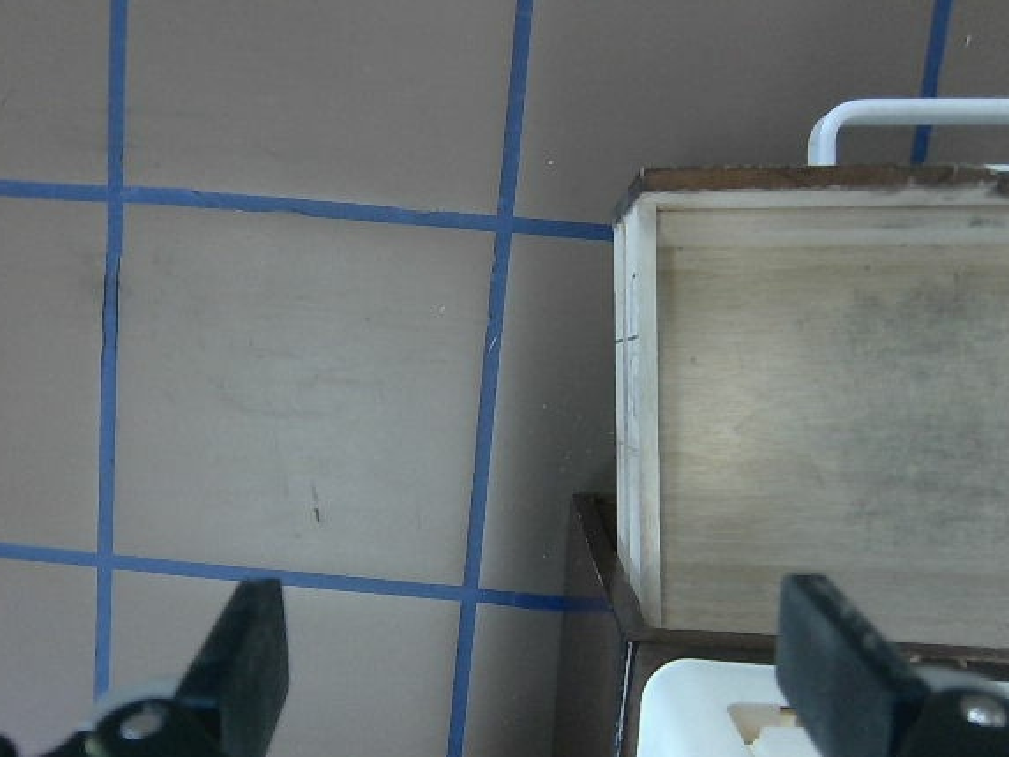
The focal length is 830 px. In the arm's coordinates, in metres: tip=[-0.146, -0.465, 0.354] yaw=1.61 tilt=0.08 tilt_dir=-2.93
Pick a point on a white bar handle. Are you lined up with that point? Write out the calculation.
White bar handle: pixel (900, 110)
Going straight down, the gripper lands at: (513, 376)
Gap right in the image ≈ 0.165 m
Gap up in the image ≈ 0.128 m
Image right, in the arm's axes = (cos(yaw), sin(yaw)) = (cos(1.61), sin(1.61)) = (-0.039, 0.999)
Image up, in the arm's axes = (-sin(yaw), cos(yaw)) = (-0.999, -0.039)
Move = gap right × image right + gap up × image up = 0.165 × (-0.039, 0.999) + 0.128 × (-0.999, -0.039) = (-0.134, 0.160) m
New position = tip + move = (-0.146, -0.465) + (-0.134, 0.160) = (-0.280, -0.305) m
Length of the move = √((-0.134)² + 0.160²) = 0.209 m
Lined up (within 0.02 m)? 0.209 ≥ 0.02, so no
